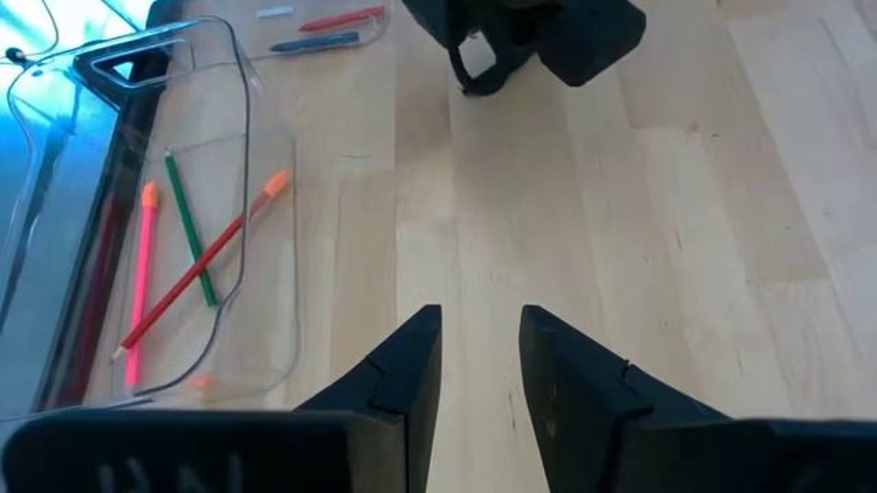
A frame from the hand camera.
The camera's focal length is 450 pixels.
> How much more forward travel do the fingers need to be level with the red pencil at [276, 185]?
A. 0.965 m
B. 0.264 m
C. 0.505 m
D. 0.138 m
B. 0.264 m
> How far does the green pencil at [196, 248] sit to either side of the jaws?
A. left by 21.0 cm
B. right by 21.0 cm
A. left by 21.0 cm
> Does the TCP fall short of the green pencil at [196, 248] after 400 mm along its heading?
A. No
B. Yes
A. No
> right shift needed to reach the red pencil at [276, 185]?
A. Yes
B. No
B. No
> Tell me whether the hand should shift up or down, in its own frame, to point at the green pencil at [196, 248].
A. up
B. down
B. down
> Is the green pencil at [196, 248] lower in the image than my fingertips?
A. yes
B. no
B. no
